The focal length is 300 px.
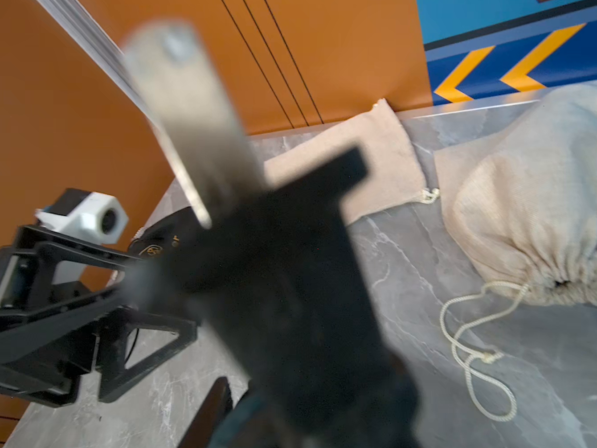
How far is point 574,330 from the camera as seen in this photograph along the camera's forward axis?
251mm

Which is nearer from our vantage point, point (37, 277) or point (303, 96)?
point (37, 277)

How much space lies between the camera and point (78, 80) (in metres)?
0.609

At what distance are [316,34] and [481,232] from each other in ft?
1.207

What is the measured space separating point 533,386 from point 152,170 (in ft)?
2.593

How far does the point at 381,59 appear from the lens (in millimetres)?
461

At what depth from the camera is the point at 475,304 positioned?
29.3 centimetres

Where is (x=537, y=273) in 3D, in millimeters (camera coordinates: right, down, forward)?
(170, 33, 221)

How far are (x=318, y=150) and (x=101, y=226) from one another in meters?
0.363

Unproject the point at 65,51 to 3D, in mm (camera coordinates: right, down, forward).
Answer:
(-477, -328, 589)

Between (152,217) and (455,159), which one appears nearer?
(455,159)

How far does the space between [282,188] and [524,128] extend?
0.320 metres

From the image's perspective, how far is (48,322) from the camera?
0.464 ft

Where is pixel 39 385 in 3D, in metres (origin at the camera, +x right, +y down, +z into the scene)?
(-0.148, 0.086, 0.165)

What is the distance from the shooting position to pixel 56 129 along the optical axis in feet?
1.916

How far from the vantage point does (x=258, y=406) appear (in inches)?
2.49

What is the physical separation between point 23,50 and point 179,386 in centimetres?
63.4

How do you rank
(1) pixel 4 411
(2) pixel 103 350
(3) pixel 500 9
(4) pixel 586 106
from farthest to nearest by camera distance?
(1) pixel 4 411
(3) pixel 500 9
(4) pixel 586 106
(2) pixel 103 350

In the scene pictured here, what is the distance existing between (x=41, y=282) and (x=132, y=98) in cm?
67.5

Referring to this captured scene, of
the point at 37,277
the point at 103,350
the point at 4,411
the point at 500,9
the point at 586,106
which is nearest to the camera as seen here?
the point at 37,277

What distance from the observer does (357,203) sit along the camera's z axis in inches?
16.34

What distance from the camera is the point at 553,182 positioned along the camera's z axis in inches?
8.94

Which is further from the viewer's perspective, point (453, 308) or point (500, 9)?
point (500, 9)
